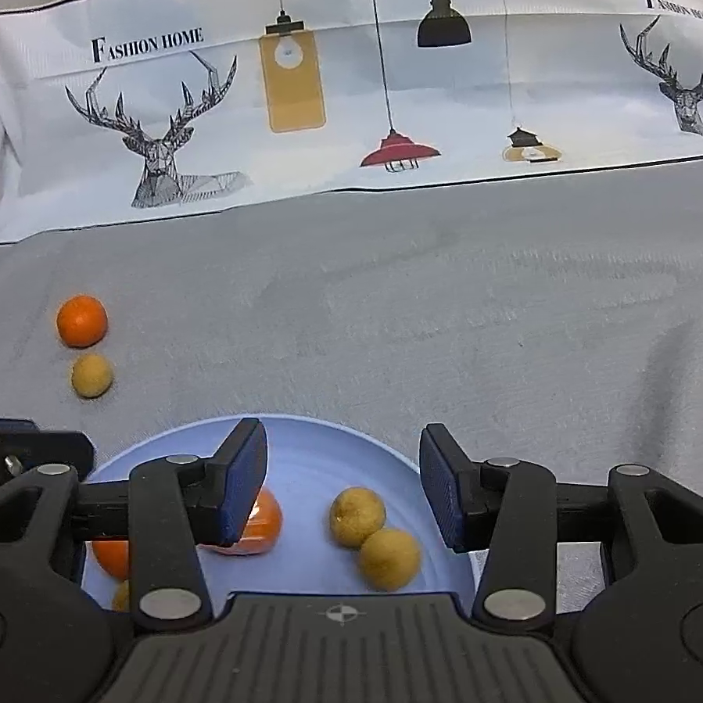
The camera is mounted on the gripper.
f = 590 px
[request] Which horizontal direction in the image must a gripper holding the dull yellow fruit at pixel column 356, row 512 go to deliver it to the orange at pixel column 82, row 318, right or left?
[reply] Left
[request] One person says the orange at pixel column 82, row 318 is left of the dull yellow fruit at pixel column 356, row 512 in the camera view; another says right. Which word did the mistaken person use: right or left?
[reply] Right
